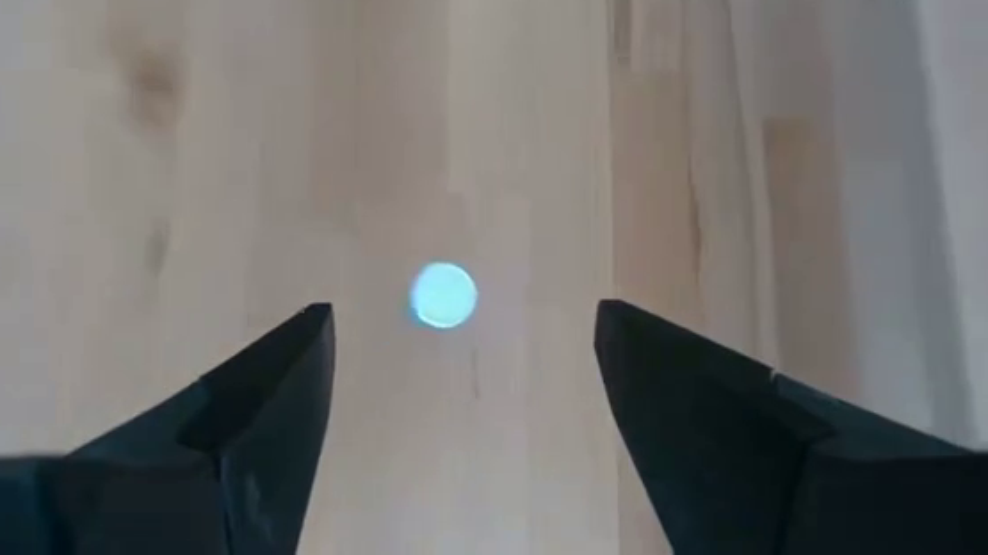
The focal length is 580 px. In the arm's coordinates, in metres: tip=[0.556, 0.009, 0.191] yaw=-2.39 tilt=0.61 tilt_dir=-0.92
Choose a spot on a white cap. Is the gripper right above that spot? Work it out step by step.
White cap: at (445, 296)
Where the gripper would land: (412, 356)
Gap right in the picture ~ 0.011 m
Gap up in the picture ~ 0.023 m
Picture right, in the arm's axes = (cos(yaw), sin(yaw)) = (cos(-2.39), sin(-2.39)) = (-0.731, -0.683)
Picture up, in the arm's axes = (-sin(yaw), cos(yaw)) = (0.683, -0.731)
Move = gap right * picture right + gap up * picture up = 0.011 * (-0.731, -0.683) + 0.023 * (0.683, -0.731) = (0.008, -0.024) m
Target = tip + move = (0.556, 0.009) + (0.008, -0.024) = (0.564, -0.015) m
Distance to move = sqrt(0.008**2 + (-0.024)**2) = 0.025 m
Lined up (within 0.02 m)? 0.025 >= 0.02, so no
